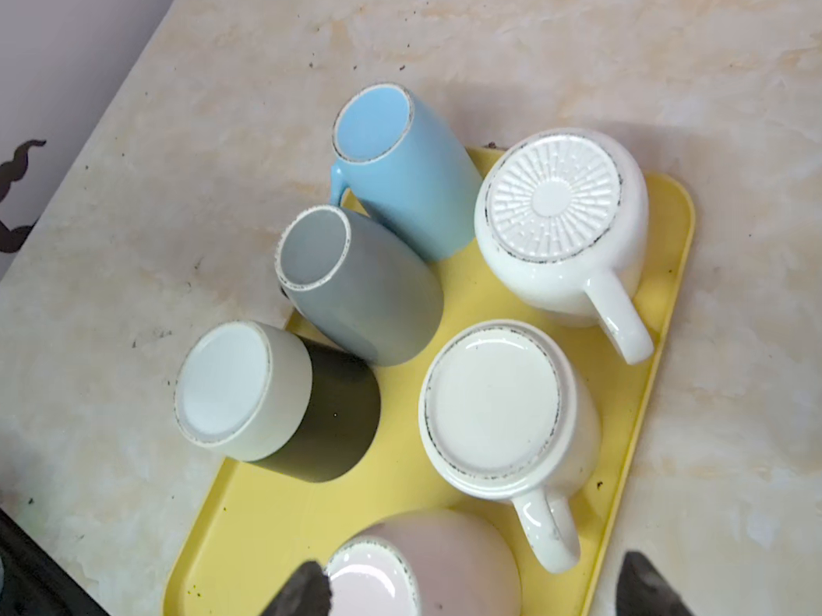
Q: Which side of the blue mug at 404,164 needs a block so the white mug at 560,206 can't slide sideways into it, right or left, from the camera's view? Return JSON.
A: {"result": "right"}
Q: Seen from the camera, does reaching the blue mug at 404,164 from its right put the hand between the white mug at 560,206 and the blue mug at 404,164? Return JSON.
A: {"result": "yes"}
Q: Someone directly behind the camera, looking where it looks, wants to face the yellow tray at 274,518. Should they turn right or left? Return JSON.
A: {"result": "left"}
